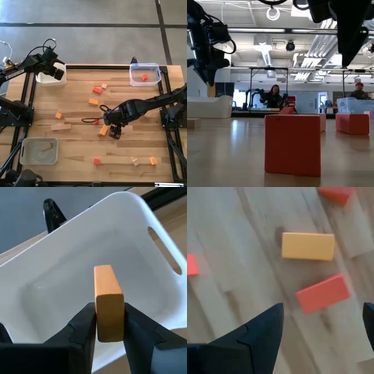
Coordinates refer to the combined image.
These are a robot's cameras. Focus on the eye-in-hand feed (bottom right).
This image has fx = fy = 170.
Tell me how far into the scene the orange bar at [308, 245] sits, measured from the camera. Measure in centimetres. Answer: 19.1 centimetres
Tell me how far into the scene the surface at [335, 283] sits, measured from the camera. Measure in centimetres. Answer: 18.8 centimetres
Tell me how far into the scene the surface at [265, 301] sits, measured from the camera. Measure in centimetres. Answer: 24.6 centimetres
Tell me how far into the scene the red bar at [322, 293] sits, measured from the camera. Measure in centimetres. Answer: 19.3 centimetres
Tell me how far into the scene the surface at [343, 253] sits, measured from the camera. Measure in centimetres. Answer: 20.8 centimetres
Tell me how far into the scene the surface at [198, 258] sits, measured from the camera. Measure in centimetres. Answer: 26.4 centimetres
